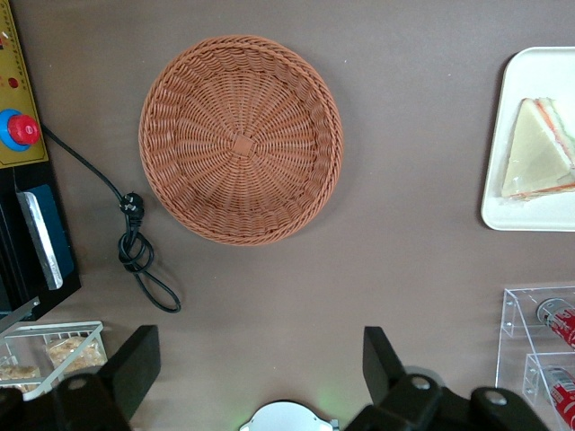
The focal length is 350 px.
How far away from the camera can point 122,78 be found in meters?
0.526

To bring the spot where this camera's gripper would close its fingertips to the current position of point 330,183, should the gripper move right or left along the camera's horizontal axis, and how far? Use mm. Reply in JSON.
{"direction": "right", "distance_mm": 69}

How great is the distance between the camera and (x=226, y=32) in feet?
1.639

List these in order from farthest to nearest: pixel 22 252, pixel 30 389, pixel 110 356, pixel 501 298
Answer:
pixel 110 356 → pixel 501 298 → pixel 30 389 → pixel 22 252

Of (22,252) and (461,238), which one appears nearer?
(22,252)

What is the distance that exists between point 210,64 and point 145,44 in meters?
0.113

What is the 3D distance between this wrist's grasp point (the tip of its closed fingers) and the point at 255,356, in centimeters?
53.9

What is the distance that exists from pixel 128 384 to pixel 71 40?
57.7 cm

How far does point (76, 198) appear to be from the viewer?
1.926ft

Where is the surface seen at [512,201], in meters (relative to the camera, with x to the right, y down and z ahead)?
(0.350, -0.029, 0.544)

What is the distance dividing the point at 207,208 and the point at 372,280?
304 mm

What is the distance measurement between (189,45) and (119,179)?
24.0 centimetres

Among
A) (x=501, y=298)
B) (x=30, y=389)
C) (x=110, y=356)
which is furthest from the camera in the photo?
(x=110, y=356)

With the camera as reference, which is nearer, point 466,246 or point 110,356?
point 466,246

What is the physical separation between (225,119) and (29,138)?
0.919ft

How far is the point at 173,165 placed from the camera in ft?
1.773

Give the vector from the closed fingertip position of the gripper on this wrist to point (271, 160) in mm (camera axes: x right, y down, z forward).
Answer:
(-16, -145, 373)

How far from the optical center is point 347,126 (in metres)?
0.528

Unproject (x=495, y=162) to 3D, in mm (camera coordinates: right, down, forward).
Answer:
(313, -87, 528)

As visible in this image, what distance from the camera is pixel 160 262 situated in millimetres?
613

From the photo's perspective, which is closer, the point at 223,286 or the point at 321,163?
the point at 321,163

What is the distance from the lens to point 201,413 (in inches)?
27.89

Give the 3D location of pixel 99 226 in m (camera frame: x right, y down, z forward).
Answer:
(-0.330, 0.011, 0.600)

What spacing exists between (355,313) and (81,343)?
0.500 m

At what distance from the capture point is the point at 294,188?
545mm

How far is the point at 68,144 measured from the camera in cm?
56.1

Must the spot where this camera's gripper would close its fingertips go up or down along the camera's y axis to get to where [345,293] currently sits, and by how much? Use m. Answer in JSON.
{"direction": "down", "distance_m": 0.075}
